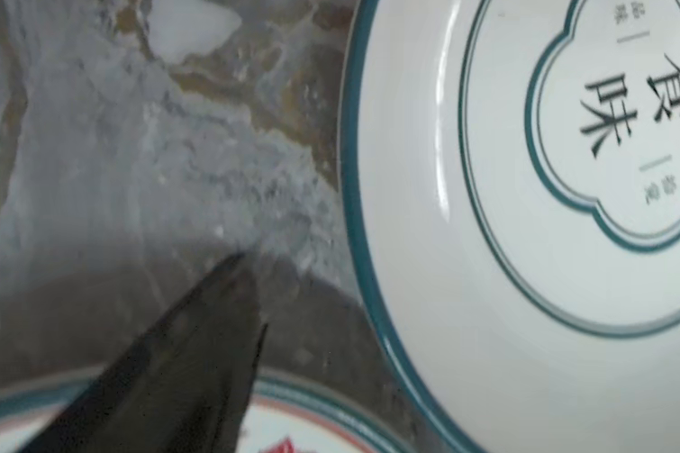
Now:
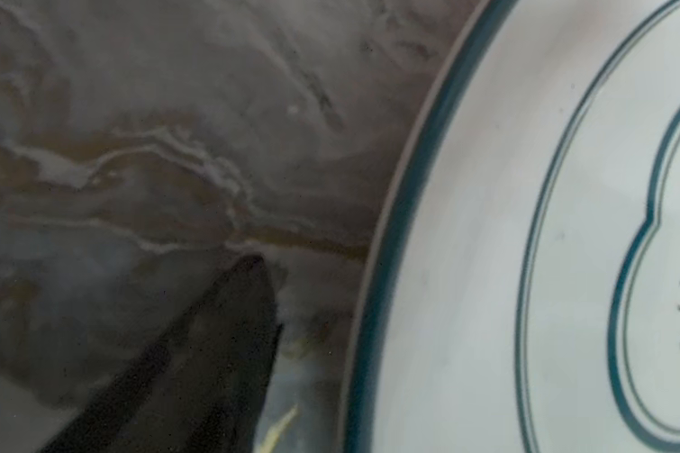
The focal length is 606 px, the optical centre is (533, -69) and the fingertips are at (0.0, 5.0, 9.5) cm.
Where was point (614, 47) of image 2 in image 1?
out of view
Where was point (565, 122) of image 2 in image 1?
out of view
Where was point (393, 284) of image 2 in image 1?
out of view
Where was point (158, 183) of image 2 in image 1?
out of view
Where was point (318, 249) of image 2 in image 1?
out of view
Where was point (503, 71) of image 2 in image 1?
out of view
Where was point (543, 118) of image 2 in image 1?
out of view
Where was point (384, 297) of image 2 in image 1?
[370, 5]
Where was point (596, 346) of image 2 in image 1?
[516, 103]
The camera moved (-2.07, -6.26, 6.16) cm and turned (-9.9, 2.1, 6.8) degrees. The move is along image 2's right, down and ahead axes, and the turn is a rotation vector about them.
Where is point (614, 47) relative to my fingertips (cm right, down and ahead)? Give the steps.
Match in image 1: out of view, so can't triangulate
Estimated depth ≈ 12.5 cm
Right of the camera ≈ 1.7 cm
Down from the camera ≈ 2.2 cm
Offset = (right, down, depth) - fingertips = (1.7, 2.2, 12.5) - (0.0, 5.0, 9.5) = (1.7, -2.8, 3.0) cm
Would the fingertips close on that exact spot? no
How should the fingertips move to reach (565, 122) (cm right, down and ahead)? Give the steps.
Match in image 1: out of view, so can't triangulate
Estimated depth ≈ 12.0 cm
Right of the camera ≈ 0.6 cm
Down from the camera ≈ 3.5 cm
Offset = (right, down, depth) - fingertips = (0.6, 3.5, 12.0) - (0.0, 5.0, 9.5) = (0.6, -1.5, 2.5) cm
Would the fingertips close on that exact spot? no
